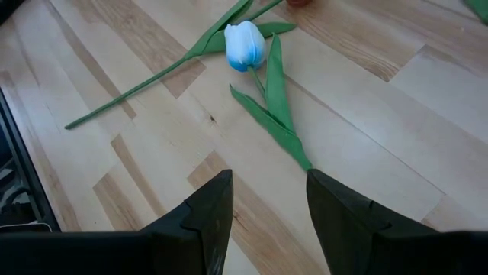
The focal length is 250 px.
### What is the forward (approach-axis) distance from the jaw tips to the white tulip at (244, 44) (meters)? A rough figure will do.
0.14 meters

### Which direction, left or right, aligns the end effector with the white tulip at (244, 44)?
Left

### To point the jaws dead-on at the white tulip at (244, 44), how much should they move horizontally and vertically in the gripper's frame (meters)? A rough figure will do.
Left 0.01 meters, up 0.06 meters

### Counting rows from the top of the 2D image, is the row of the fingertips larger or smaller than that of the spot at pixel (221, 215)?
Smaller

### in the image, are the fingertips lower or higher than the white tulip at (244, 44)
Lower

